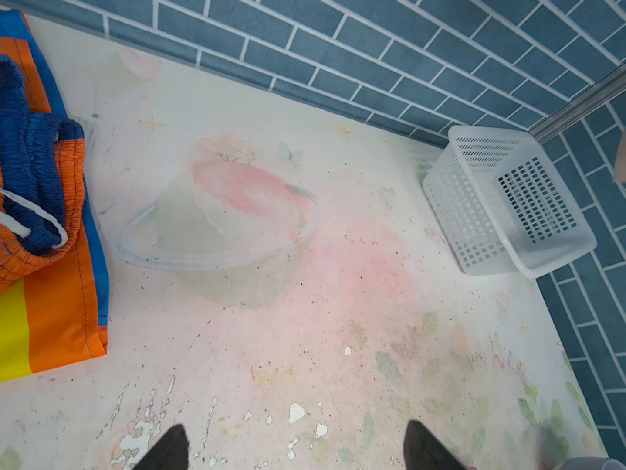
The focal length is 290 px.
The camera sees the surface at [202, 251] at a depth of 33.4 centimeters.
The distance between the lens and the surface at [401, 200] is 57.0 centimeters.
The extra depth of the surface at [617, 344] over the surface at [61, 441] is 40.4 centimeters.
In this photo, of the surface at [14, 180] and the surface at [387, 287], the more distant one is the surface at [387, 287].
